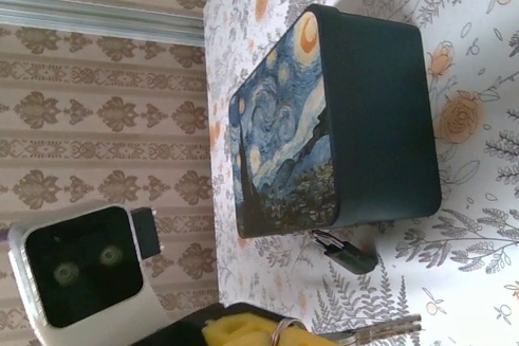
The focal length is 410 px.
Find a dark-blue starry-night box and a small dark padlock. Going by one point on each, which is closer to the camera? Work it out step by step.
Dark-blue starry-night box: pixel (335, 130), depth ≈ 22.1 cm
Small dark padlock: pixel (348, 253), depth ≈ 29.5 cm
Depths: 22.1 < 29.5
Closer: dark-blue starry-night box
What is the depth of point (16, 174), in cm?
69.5
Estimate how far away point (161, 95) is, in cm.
81.3
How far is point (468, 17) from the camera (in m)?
0.225
